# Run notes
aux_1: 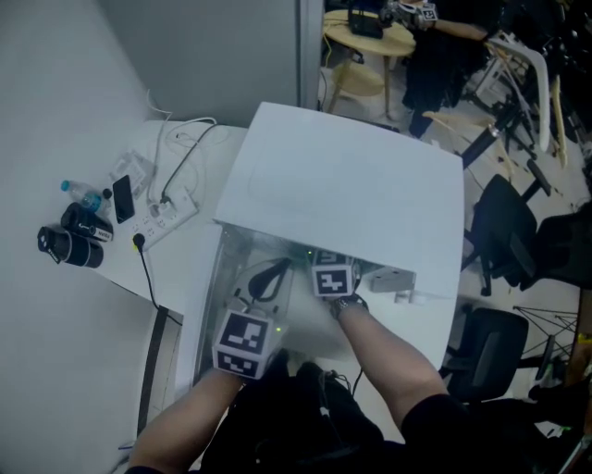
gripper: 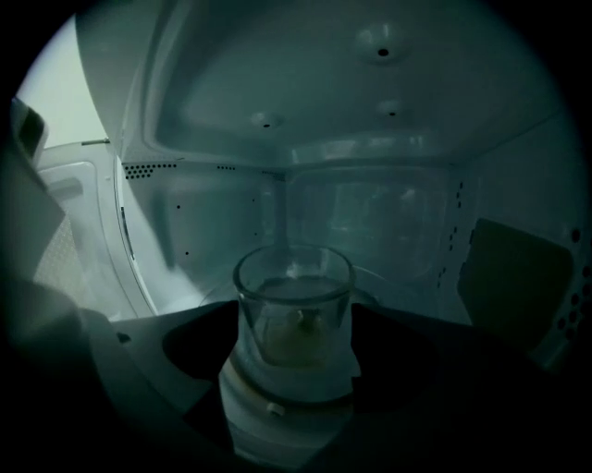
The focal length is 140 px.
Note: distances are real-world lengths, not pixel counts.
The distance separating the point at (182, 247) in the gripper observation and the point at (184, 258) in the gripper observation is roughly 0.015m.
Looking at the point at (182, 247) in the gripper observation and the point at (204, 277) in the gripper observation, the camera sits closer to the point at (182, 247) in the gripper observation.
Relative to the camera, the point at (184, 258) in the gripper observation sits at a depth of 0.154m.
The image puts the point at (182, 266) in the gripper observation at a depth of 0.152m.
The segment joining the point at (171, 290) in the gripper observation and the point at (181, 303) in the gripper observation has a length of 0.026m.
